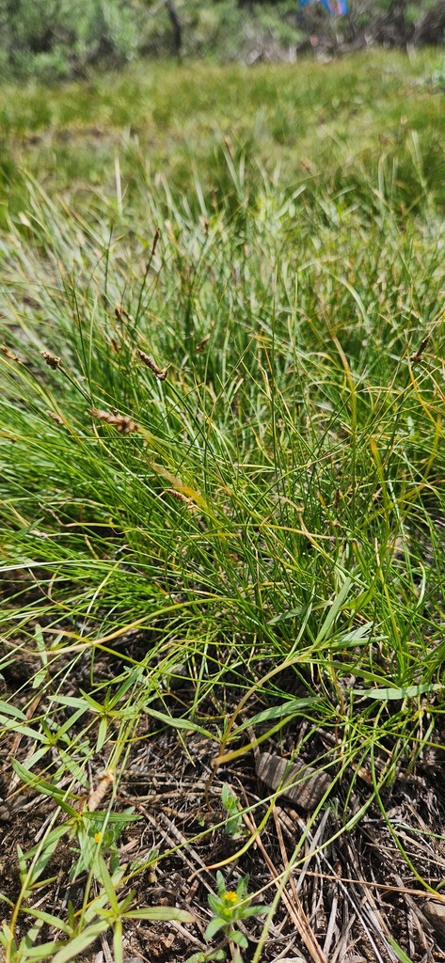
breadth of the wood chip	21 millimeters
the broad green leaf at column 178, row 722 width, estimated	6 millimeters
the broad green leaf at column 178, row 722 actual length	42 millimeters
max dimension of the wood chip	45 millimeters
